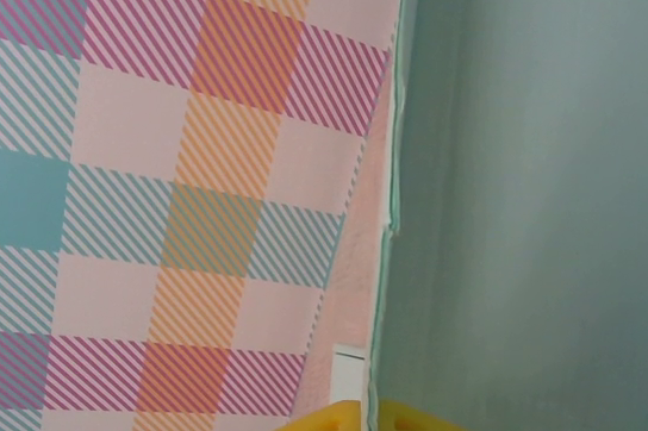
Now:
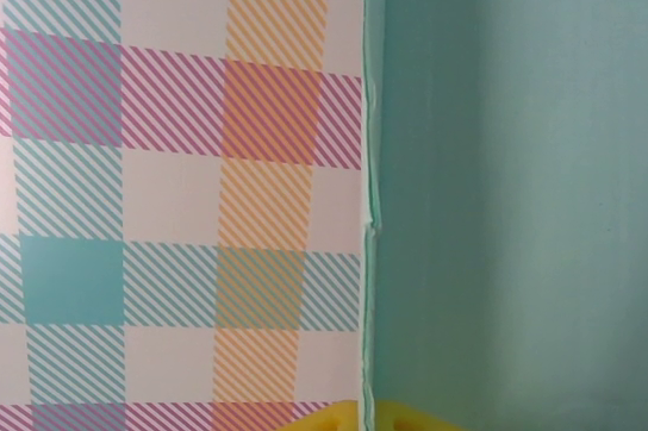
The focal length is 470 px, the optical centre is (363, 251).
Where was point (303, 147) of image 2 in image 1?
[275, 94]
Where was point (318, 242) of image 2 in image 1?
[277, 192]
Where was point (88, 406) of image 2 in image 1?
[8, 335]
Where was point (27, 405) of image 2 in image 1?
out of view
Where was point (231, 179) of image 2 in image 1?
[197, 115]
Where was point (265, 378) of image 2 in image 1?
[204, 322]
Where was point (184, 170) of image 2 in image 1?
[147, 98]
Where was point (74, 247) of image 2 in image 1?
[13, 160]
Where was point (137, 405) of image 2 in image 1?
[64, 338]
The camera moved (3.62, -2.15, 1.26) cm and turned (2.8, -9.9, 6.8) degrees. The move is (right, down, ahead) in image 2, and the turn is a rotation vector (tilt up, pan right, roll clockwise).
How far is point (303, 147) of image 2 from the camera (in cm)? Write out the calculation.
Match in image 1: (275, 94)
Lens distortion: small
With the camera's turn undone = (275, 94) rotated by (-2.8, 9.9, -6.8) degrees = (342, 128)
Disparity in x = 342 - 303 = 39 px
Pixels from centre = 342 - 363 = -21 px
Depth = (focal length * move right - pixels from centre * move ahead) / disparity = (470 * 3.62 - (-21) * 1.26) / 39 = (1701.4 - (-26.46)) / 39 = 1727.86 / 39 = 44.3 cm
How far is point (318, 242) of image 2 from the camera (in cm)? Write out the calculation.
Match in image 1: (277, 192)
Lens distortion: small
With the camera's turn undone = (277, 192) rotated by (-2.8, 9.9, -6.8) degrees = (354, 222)
Disparity in x = 354 - 318 = 36 px
Pixels from centre = 354 - 363 = -9 px
Depth = (focal length * move right - pixels from centre * move ahead) / disparity = (470 * 3.62 - (-9) * 1.26) / 36 = (1701.4 - (-11.34)) / 36 = 1712.74 / 36 = 47.6 cm
